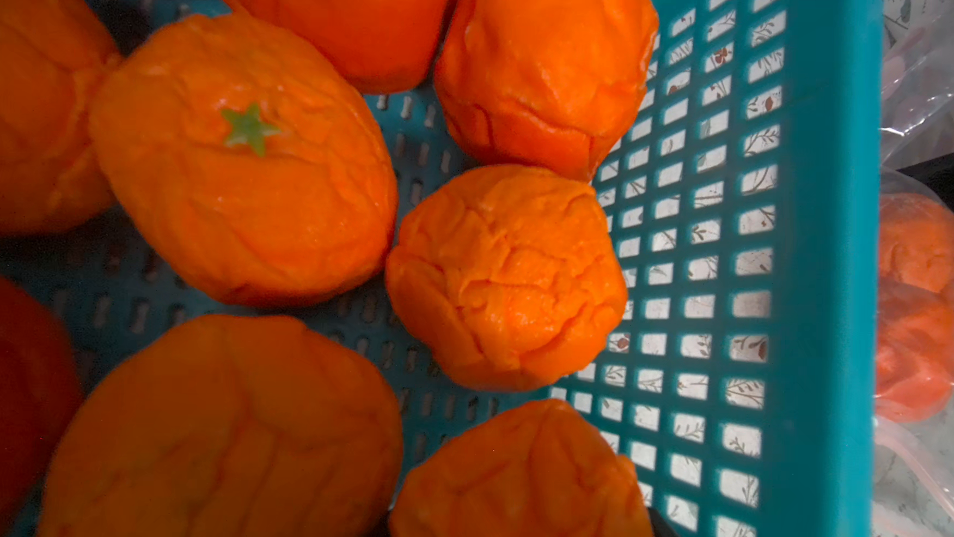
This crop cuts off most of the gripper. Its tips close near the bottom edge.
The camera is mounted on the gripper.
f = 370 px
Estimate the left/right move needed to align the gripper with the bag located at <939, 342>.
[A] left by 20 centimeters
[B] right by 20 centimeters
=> [B]
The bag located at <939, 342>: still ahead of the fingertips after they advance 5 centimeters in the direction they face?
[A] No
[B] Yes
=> [B]
